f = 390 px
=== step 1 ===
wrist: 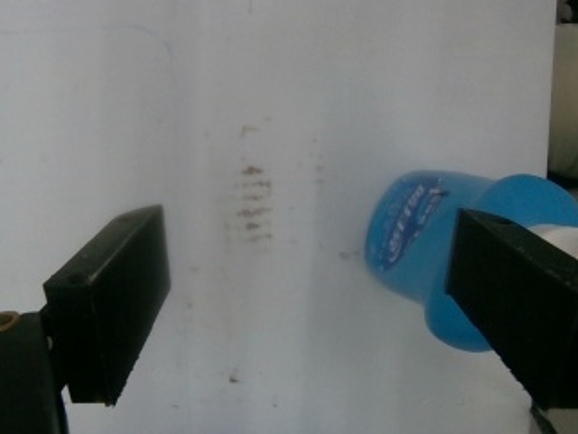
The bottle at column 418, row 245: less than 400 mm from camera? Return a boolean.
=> True
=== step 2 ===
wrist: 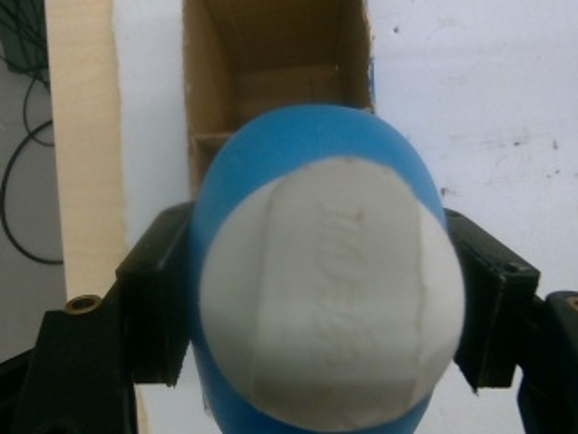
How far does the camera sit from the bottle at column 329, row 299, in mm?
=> About 62 mm
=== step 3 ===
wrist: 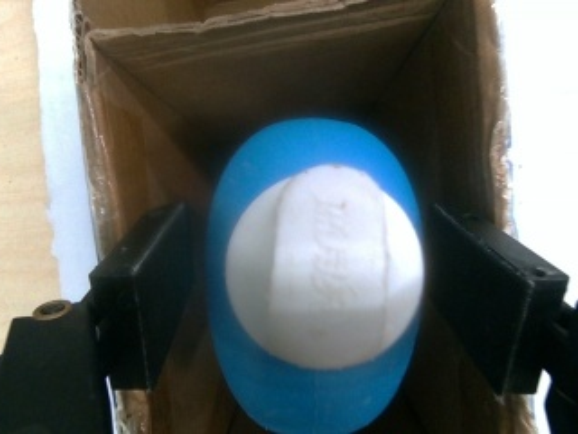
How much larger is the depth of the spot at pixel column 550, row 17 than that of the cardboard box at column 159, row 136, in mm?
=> About 133 mm
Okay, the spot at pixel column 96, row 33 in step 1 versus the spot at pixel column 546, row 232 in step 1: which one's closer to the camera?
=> The spot at pixel column 546, row 232 in step 1
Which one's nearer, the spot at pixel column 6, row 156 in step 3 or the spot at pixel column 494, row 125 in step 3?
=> The spot at pixel column 494, row 125 in step 3
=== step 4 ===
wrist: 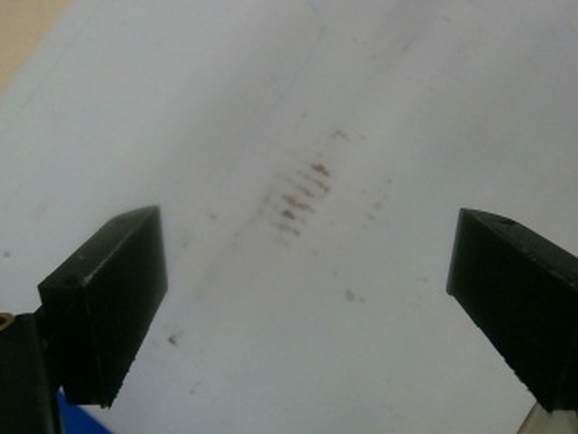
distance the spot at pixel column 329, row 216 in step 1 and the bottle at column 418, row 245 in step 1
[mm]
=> About 115 mm
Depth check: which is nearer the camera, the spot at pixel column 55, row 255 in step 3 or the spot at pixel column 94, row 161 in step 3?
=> The spot at pixel column 94, row 161 in step 3
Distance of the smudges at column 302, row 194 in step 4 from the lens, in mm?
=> About 319 mm
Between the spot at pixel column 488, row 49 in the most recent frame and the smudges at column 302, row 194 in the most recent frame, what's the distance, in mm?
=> About 199 mm
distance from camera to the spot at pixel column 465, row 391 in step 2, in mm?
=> About 354 mm
